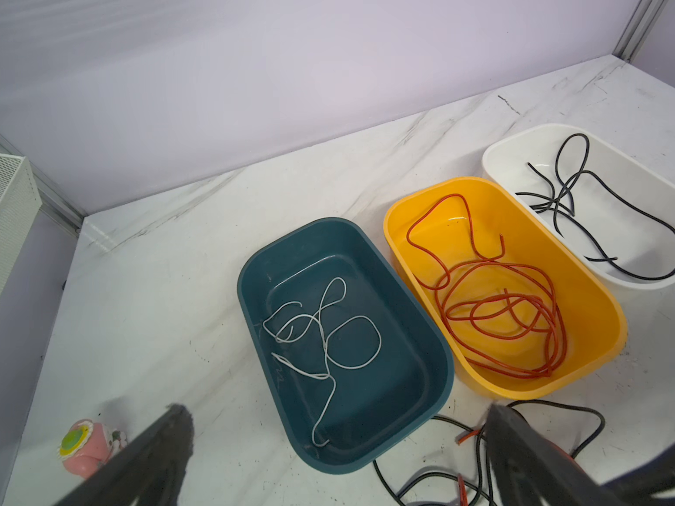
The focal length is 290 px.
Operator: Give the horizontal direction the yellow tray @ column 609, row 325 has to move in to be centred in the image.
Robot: Left.
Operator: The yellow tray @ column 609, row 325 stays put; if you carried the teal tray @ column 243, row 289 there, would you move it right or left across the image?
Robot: Right.
